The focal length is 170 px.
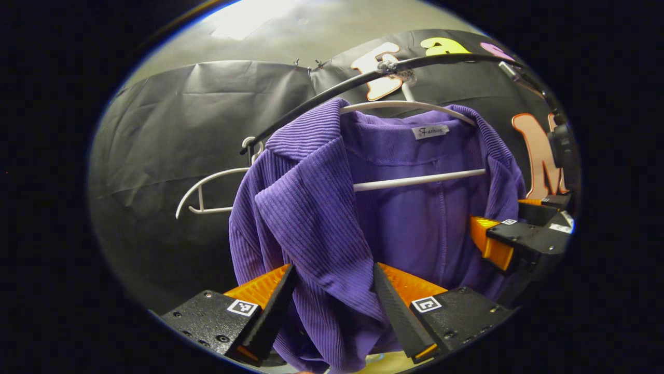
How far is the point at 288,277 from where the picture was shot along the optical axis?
4.21 inches

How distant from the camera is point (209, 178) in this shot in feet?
0.862

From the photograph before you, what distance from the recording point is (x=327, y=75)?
693 mm

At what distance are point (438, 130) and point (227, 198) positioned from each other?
518mm

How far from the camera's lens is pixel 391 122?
0.165 m

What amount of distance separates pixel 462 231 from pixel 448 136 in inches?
5.14

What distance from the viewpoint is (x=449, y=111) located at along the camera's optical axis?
0.442ft

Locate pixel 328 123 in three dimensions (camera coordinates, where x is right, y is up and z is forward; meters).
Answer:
(-0.002, 0.058, 0.118)

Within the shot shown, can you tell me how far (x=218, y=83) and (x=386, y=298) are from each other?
0.812m

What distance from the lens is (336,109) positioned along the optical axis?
12.4 centimetres

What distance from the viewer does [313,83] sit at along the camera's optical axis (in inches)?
28.44

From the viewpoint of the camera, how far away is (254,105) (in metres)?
0.512

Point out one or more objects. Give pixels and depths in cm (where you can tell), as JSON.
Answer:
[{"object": "white hanger", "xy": [414, 179]}, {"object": "dark rail", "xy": [332, 93], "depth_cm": 20.5}, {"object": "purple jacket", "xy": [311, 208], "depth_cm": 11.3}]

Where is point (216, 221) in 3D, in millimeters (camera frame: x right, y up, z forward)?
(-334, -101, 393)

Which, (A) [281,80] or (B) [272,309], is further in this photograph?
(A) [281,80]

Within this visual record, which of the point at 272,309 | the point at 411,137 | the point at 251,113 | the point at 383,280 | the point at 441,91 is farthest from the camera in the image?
the point at 251,113

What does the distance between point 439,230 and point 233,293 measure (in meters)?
0.204

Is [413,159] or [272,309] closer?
[272,309]
